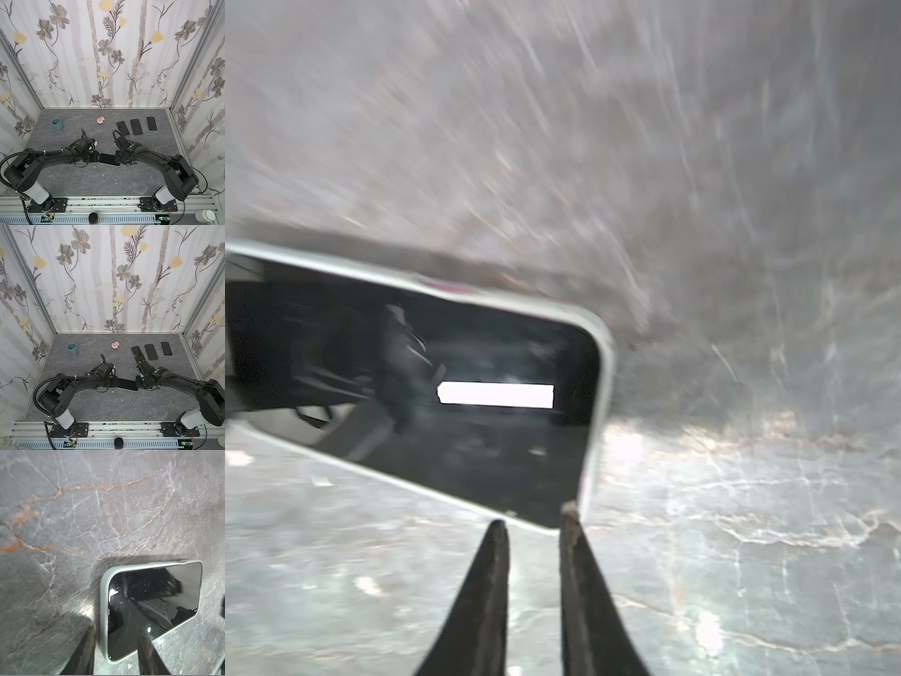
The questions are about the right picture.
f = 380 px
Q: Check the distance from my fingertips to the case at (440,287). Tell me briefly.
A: About 7.7 cm.
